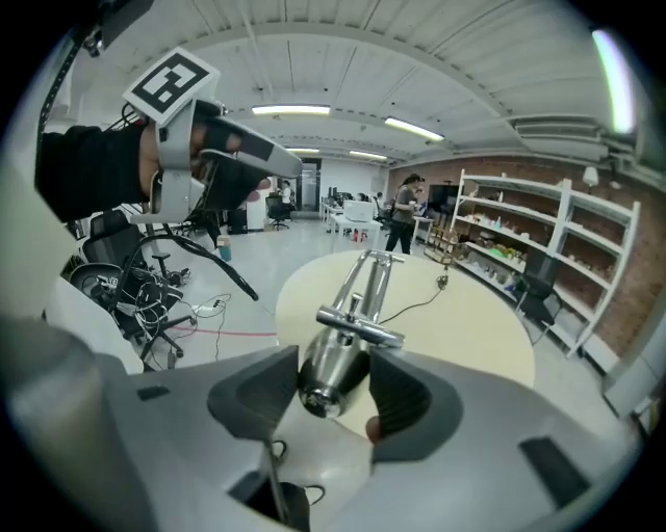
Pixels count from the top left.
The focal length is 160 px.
As seen in the photo, which lies farther from the camera: the table at column 469, row 311 or the surface at column 319, row 182? Answer in JSON.
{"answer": "surface at column 319, row 182"}
Which has the larger distance to the camera, the surface at column 261, row 298 or the surface at column 395, row 128? Answer in JSON.
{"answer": "surface at column 395, row 128"}
Measure the table at column 469, row 311 to the surface at column 387, row 135, straight line. Use metres. Answer in JSON.
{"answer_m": 4.46}
How far away does the surface at column 415, row 243 sit from the point where this was shot, in metres? Answer in JSON.
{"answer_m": 4.03}
Give me the range from the camera to the surface at column 333, row 249. Use metres. Answer in JSON.
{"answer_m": 2.84}
Taking 2 metres as the threshold, is the surface at column 387, row 135 beyond it from the camera? Answer in JSON.
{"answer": true}
What is the true 3D distance from the surface at column 261, row 298 to the surface at column 333, row 249, in metres? Answer in JSON.
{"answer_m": 1.60}
